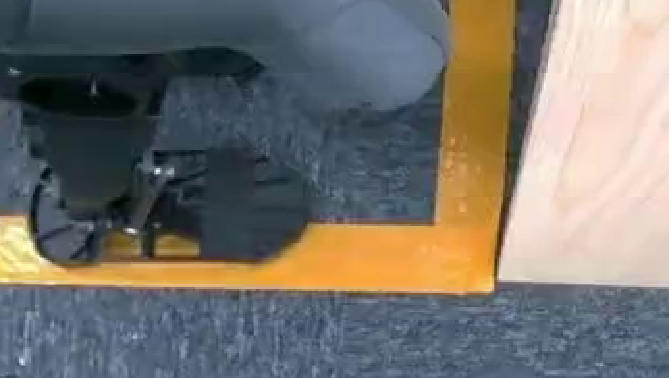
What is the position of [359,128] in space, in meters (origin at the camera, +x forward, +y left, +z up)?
(0.805, -0.026, 0.056)

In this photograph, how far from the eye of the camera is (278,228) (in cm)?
77.1

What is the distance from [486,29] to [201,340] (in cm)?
40.0

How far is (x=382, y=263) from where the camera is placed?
76.6 cm

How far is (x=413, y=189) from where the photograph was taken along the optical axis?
782mm

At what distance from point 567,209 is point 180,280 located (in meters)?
0.419

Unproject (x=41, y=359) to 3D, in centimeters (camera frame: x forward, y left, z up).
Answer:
(79.7, 26.4, -15.8)

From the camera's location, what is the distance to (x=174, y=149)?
0.825m

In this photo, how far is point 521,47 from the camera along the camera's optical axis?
80.9cm

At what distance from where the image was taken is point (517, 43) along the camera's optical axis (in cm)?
81.1

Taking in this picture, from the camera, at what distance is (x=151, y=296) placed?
0.794 m

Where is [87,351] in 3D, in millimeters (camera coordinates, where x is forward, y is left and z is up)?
(791, 222, -150)

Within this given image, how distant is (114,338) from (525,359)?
0.375 meters

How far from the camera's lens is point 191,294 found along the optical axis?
787 mm

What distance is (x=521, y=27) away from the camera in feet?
2.673
